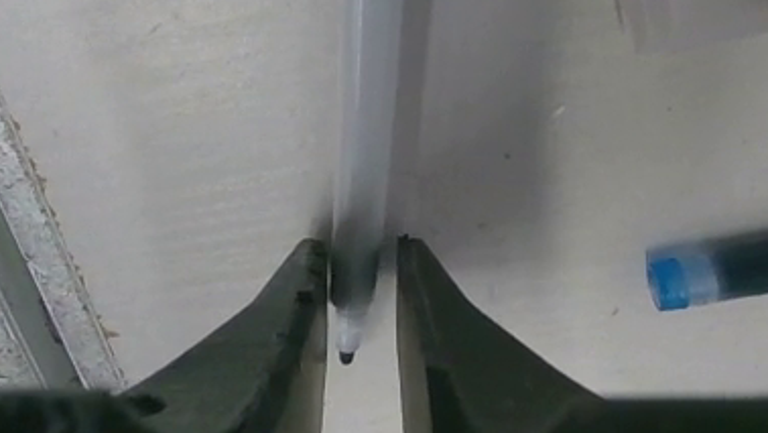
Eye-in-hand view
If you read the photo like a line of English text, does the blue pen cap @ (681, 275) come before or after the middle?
after
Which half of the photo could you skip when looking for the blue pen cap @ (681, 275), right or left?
left
